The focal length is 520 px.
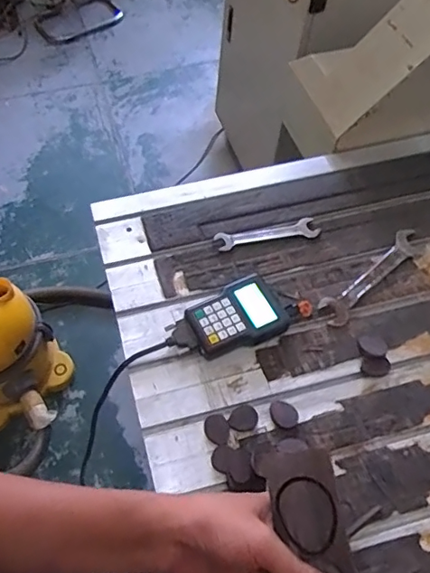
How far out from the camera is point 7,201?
192.3 centimetres

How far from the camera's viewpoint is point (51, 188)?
1.961 meters

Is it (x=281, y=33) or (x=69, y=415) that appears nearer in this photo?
(x=69, y=415)

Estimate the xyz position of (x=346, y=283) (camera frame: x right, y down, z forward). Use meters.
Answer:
(0.223, -0.007, 0.918)

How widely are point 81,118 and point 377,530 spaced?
198.0cm

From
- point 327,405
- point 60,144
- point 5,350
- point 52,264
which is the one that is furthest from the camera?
point 60,144

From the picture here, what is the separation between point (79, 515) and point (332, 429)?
1.604 feet

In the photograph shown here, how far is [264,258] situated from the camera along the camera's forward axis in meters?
0.936

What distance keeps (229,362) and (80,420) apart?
2.785 ft

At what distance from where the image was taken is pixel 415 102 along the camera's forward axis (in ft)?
3.439

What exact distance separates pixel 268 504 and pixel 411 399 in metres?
0.494

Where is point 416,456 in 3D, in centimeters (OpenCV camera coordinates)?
(28.3, 24.0, 78.4)

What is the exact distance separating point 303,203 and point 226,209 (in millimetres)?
149

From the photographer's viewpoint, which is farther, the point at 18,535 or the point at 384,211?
the point at 384,211

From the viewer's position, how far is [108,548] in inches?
15.20

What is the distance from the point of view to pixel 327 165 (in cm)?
106.0

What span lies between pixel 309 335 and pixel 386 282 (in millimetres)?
179

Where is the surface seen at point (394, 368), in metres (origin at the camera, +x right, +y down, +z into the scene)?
(0.275, 0.125, 0.847)

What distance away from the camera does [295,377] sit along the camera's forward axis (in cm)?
83.1

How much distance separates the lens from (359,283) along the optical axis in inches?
36.23

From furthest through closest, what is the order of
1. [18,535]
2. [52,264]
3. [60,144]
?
[60,144] → [52,264] → [18,535]

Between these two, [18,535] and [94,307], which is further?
[94,307]

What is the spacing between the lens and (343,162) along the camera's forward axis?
1066 mm
